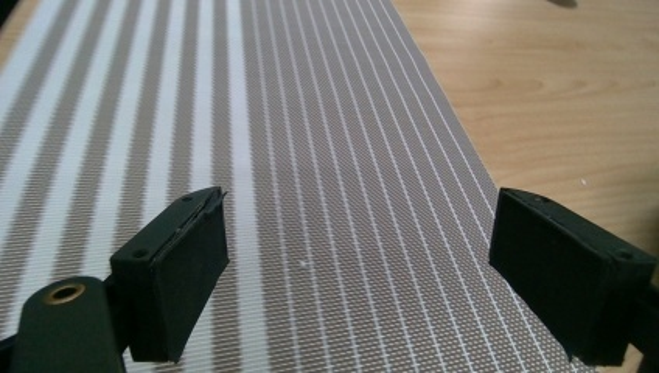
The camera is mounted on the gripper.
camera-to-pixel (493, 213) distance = 20.4 cm
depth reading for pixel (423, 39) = 31.0 cm
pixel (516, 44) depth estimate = 33.2 cm
